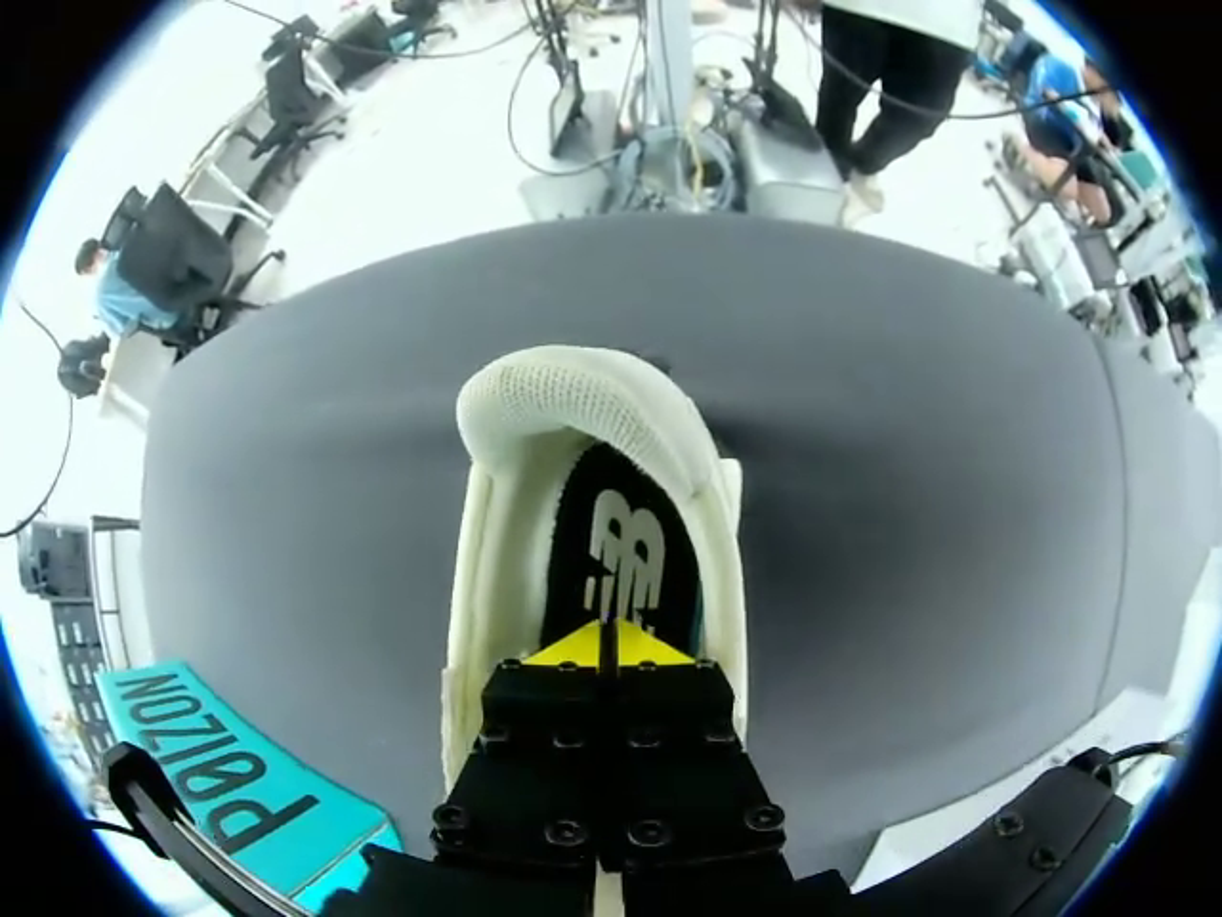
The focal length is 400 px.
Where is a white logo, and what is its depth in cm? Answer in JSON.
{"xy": [625, 535], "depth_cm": 12.9}
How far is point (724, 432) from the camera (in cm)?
17.5
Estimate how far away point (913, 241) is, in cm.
90.1
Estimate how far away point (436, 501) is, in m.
0.192
